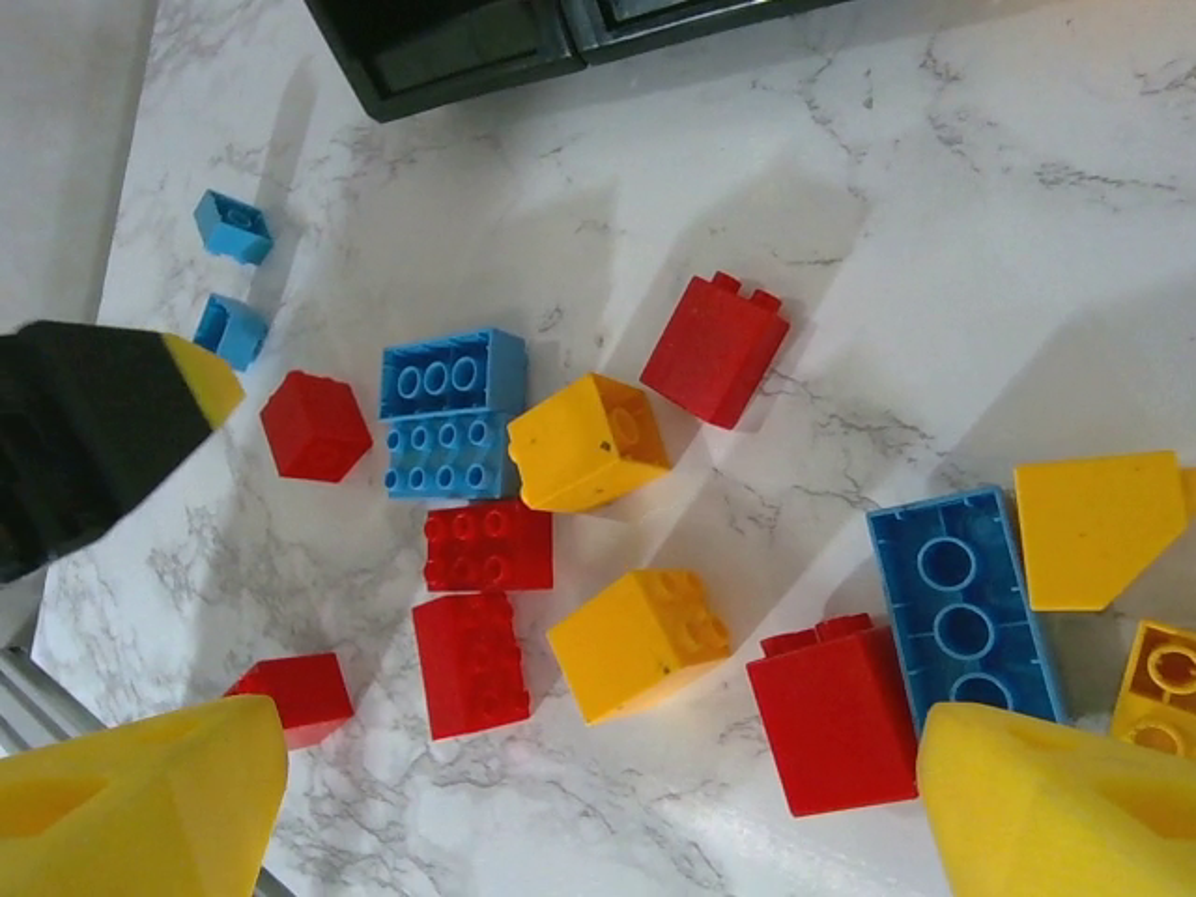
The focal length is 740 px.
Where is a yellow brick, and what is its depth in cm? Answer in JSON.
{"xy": [640, 641], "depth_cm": 21.1}
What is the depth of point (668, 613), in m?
0.213
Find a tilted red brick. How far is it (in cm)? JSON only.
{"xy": [714, 348], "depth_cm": 22.6}
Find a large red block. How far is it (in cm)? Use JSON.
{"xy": [836, 711], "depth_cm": 17.6}
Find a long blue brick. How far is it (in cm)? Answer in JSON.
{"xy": [957, 606], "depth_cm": 17.2}
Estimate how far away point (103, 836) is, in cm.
6.2
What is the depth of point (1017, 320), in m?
0.192
